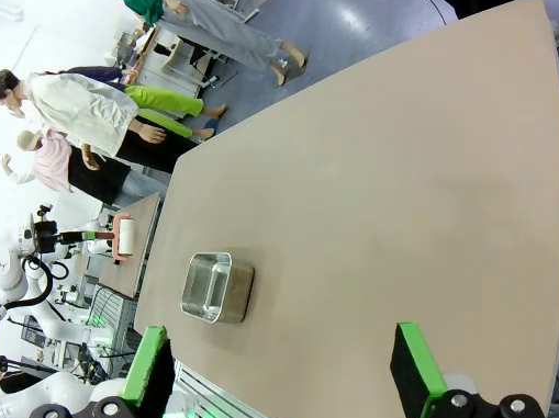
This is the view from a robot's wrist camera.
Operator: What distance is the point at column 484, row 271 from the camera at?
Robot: 35.8 cm.
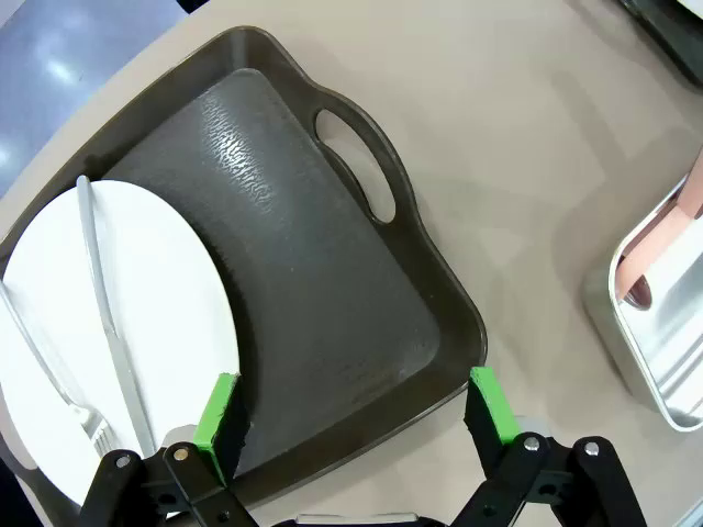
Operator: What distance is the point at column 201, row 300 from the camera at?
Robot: 23.0 cm.
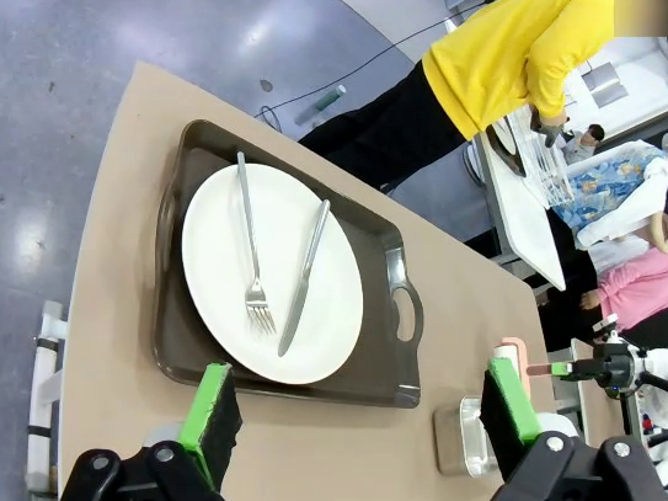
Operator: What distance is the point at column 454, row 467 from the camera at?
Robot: 58.1 cm.
